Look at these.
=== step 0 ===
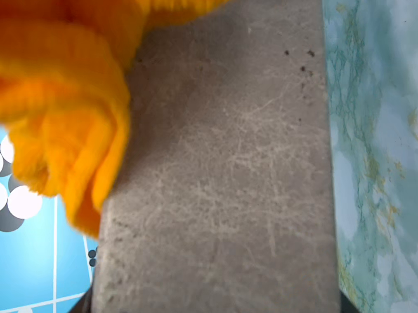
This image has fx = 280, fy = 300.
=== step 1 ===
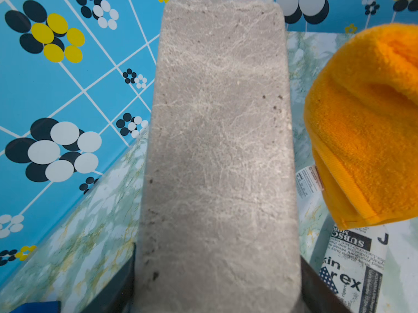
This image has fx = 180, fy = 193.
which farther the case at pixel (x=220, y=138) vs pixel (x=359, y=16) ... pixel (x=359, y=16)
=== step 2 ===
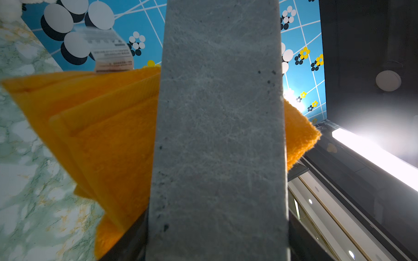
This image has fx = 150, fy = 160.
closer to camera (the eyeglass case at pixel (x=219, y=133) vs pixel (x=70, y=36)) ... eyeglass case at pixel (x=219, y=133)
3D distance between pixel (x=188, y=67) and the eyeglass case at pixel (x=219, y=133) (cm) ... 3.7
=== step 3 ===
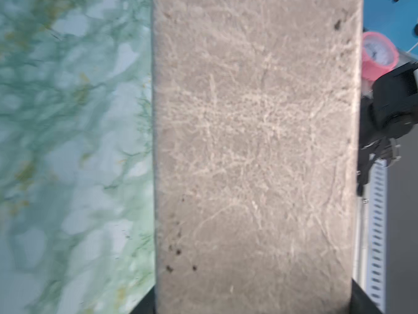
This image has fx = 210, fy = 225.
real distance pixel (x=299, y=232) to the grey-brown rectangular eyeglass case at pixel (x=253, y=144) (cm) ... 3.0
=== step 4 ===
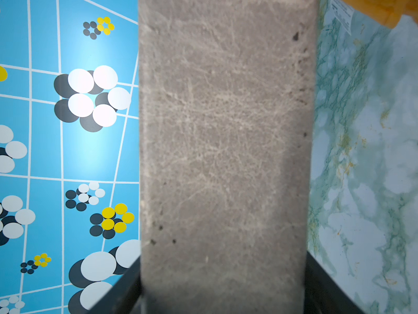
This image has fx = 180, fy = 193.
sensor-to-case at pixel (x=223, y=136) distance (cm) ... 6.0
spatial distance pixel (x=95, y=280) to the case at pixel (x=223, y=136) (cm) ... 72.5
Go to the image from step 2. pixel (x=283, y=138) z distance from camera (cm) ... 7.6
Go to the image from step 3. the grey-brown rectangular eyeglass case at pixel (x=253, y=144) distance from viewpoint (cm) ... 5.8
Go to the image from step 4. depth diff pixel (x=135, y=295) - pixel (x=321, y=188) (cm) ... -22.1
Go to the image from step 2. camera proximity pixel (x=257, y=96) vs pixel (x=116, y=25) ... pixel (x=257, y=96)
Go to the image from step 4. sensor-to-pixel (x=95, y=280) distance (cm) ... 58.6
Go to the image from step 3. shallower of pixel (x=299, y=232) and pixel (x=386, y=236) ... pixel (x=299, y=232)
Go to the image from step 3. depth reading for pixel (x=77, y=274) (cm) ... 27.3
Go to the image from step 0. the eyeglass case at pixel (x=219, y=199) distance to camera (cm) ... 7.6
